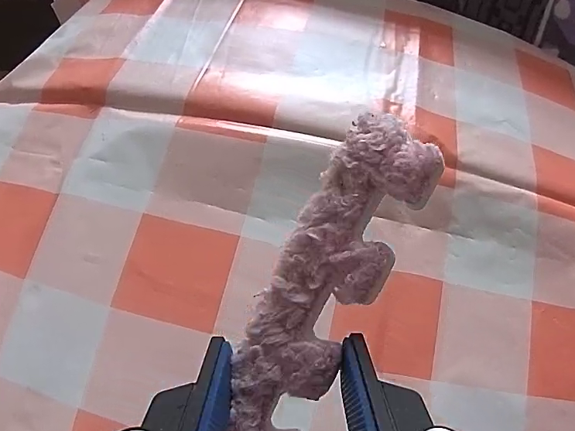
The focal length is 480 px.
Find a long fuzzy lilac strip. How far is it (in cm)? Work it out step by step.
Pixel: (324, 258)
Endpoints: (243, 341), (331, 383)
Span in the image = √((331 - 243)² + (383 - 341)²) = 98 px
Actual span ≈ 2.5 cm
Depth = focal length · actual span / span in the image = 480 · 2.5 / 98 = 12.2 cm
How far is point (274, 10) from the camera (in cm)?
33.9
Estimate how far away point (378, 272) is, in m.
0.125
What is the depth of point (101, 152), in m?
0.273
